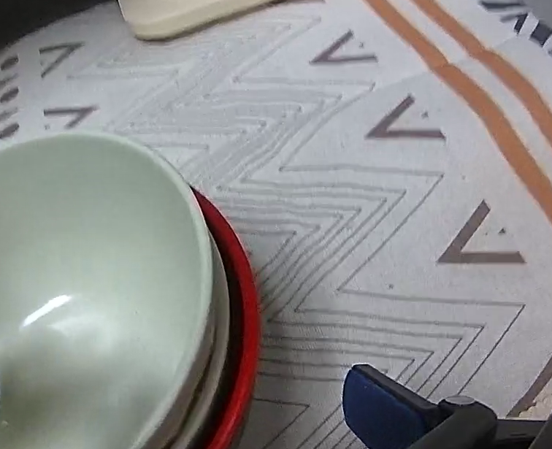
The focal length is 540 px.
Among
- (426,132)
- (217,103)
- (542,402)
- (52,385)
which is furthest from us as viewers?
(217,103)

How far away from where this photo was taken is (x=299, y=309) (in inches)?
10.28

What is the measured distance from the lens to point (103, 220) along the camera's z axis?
7.62 inches

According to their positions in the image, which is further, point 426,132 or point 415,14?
point 415,14

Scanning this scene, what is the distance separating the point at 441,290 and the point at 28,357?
0.191 metres

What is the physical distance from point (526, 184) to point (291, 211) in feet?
0.438

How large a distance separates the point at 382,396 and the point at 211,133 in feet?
0.803

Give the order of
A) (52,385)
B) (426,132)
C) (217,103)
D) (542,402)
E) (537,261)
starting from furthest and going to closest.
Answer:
(217,103), (426,132), (537,261), (542,402), (52,385)

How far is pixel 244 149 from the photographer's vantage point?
1.063ft

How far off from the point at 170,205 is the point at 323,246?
0.407ft

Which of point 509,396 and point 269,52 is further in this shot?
point 269,52

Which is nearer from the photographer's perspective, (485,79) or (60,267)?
(60,267)

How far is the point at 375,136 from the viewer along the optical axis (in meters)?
0.311

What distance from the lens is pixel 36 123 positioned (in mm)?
375

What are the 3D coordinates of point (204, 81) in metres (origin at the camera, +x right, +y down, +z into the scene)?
(-0.048, -0.099, 0.366)

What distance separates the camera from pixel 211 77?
0.367 metres

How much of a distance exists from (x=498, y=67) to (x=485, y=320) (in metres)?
0.175

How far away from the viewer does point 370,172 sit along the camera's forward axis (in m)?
0.298

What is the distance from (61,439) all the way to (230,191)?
17.0 cm

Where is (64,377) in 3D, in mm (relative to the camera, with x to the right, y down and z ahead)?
(-81, 60, 195)

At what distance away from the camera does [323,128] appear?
1.056ft

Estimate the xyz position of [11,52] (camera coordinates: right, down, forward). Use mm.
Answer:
(-235, -160, 436)

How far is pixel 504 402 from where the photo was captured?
0.224 m
